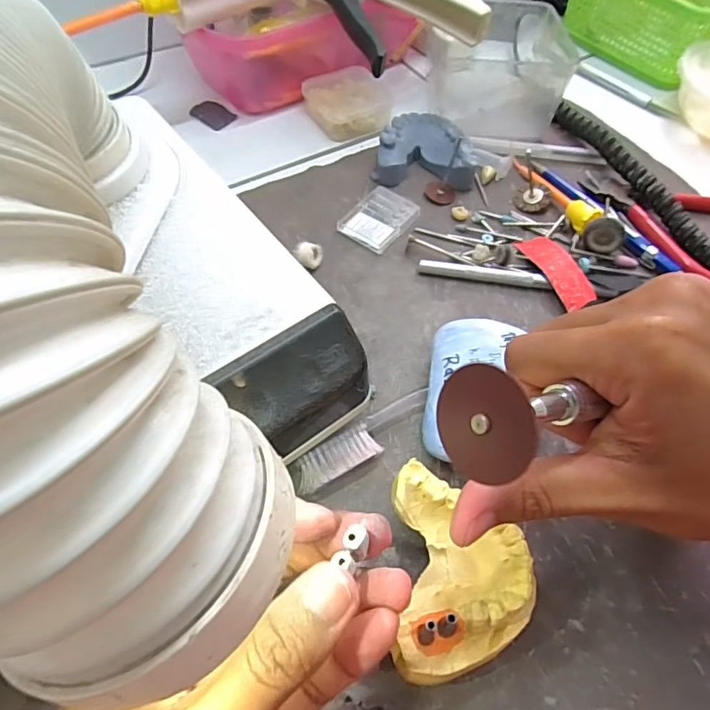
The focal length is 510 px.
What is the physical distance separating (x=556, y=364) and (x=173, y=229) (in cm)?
17.0

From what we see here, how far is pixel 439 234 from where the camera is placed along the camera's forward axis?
317mm

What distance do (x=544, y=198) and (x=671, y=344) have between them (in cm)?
21.6

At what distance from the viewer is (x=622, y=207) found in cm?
32.8

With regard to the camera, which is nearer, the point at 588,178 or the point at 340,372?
the point at 340,372

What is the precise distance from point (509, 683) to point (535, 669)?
12 mm

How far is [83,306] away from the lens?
81 mm

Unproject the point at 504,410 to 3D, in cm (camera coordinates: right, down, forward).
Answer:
(3.8, 1.4, 12.9)

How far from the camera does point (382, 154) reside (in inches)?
13.13

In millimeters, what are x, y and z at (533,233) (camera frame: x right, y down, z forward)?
(115, -78, 319)

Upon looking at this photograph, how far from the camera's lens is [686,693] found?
19.5cm

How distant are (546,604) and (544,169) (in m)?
0.27

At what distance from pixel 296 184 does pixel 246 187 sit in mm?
32

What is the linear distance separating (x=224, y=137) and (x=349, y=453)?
26.4cm

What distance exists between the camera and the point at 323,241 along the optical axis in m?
0.32

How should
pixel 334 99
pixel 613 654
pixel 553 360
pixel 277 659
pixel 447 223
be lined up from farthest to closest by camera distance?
1. pixel 334 99
2. pixel 447 223
3. pixel 613 654
4. pixel 553 360
5. pixel 277 659

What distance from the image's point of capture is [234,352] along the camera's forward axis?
0.639 ft

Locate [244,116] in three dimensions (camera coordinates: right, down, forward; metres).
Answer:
(-0.083, -0.181, 0.387)

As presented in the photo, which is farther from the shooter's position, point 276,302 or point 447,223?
point 447,223

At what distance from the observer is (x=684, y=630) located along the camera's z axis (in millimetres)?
206

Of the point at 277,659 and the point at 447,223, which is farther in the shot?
the point at 447,223

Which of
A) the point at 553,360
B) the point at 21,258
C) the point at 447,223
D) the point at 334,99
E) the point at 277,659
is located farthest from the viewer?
the point at 334,99

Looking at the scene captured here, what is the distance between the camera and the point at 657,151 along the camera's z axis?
38.9 centimetres
